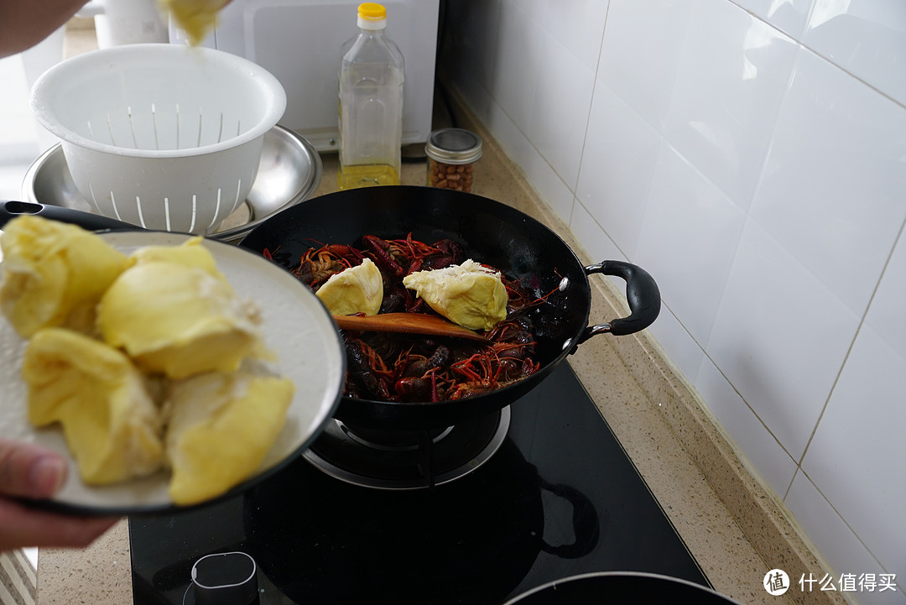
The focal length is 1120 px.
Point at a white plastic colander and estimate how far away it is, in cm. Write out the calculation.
Pixel: (161, 130)
Edges: (33, 111), (261, 145)
Size in pixels = √((261 − 33)² + (145 − 111)²) = 231 px
Physical size ≈ 22.4 cm
Distance from the camera = focal length × physical size ÷ size in pixels = 1120 × 22.4 ÷ 231 = 108.6 cm
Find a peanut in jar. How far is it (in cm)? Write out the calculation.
Pixel: (452, 159)
Edges: (450, 189), (455, 128)
Size in pixels = √((455 − 450)² + (189 − 128)²) = 61 px
Physical size ≈ 6.5 cm
Distance from the camera = focal length × physical size ÷ size in pixels = 1120 × 6.5 ÷ 61 = 119.3 cm
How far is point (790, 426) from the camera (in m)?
0.908
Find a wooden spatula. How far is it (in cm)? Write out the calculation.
Pixel: (406, 324)
Edges: (333, 319), (486, 339)
Size in pixels = √((486 − 333)² + (339 − 319)²) = 154 px
Physical size ≈ 13.5 cm
Distance from the camera = focal length × physical size ÷ size in pixels = 1120 × 13.5 ÷ 154 = 98.2 cm
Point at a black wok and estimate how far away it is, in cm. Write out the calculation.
Pixel: (479, 243)
Edges: (258, 226), (649, 323)
Size in pixels = √((649 − 258)² + (323 − 226)²) = 403 px
Physical size ≈ 38.0 cm
Distance from the camera = focal length × physical size ÷ size in pixels = 1120 × 38.0 ÷ 403 = 105.6 cm
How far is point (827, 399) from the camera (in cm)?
86.6
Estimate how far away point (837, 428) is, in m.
0.860
